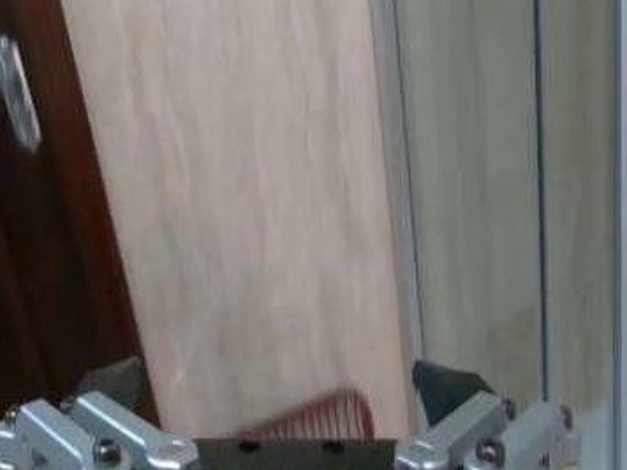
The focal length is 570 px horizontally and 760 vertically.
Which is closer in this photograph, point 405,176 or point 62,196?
point 62,196

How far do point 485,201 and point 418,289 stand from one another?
1.029 ft

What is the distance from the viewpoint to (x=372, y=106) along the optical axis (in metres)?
1.093

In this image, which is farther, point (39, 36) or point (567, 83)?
point (39, 36)

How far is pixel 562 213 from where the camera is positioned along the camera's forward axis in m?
0.734

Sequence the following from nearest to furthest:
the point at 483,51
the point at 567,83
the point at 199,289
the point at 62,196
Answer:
the point at 567,83 → the point at 483,51 → the point at 62,196 → the point at 199,289

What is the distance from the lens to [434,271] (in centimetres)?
111.2

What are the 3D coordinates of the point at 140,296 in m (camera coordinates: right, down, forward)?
(-0.321, 0.084, 1.027)

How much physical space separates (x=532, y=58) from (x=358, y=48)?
15.34 inches

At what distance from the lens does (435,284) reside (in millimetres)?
1115

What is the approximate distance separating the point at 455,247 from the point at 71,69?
673mm

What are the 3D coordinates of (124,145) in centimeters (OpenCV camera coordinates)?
(-32.6, -11.6, 94.2)

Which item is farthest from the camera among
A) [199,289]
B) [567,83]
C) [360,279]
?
[360,279]

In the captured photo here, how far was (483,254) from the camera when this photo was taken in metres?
0.928

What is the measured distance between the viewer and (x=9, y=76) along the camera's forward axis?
3.006 feet

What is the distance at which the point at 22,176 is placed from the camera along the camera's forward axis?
0.981m

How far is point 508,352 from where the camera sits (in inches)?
36.46

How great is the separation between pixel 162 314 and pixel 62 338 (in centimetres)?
22.1

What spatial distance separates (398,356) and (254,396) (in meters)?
0.323

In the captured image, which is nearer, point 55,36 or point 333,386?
point 55,36

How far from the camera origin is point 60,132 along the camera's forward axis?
87.5cm

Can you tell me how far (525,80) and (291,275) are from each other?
0.538 meters

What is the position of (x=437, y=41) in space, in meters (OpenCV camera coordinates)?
(0.192, -0.231, 0.916)
